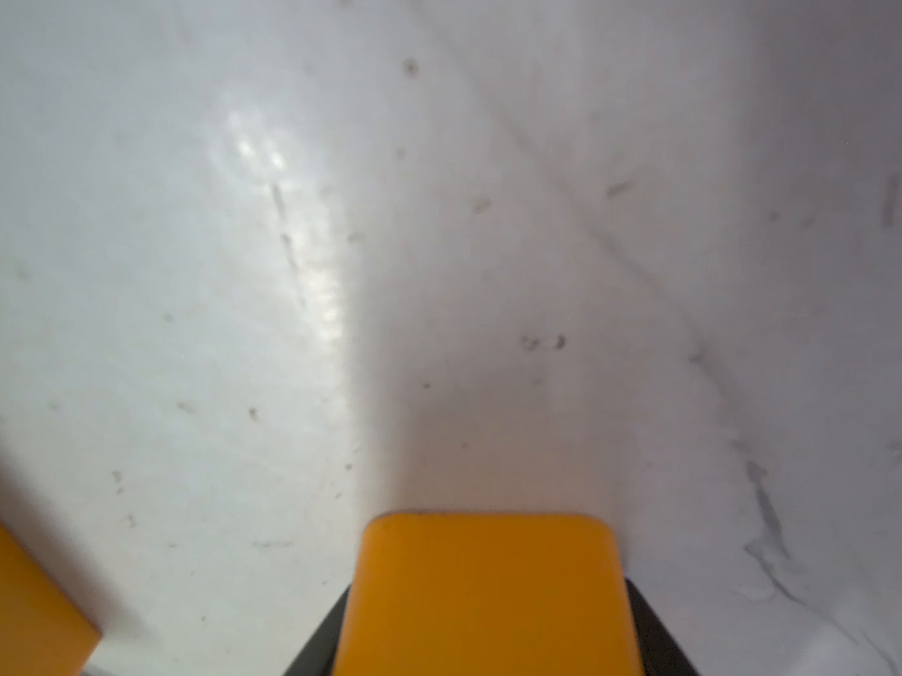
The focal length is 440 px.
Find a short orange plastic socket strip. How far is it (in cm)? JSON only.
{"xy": [484, 642], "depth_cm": 6.6}
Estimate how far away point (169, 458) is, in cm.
7.2
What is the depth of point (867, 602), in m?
0.10
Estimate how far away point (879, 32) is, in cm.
3.8
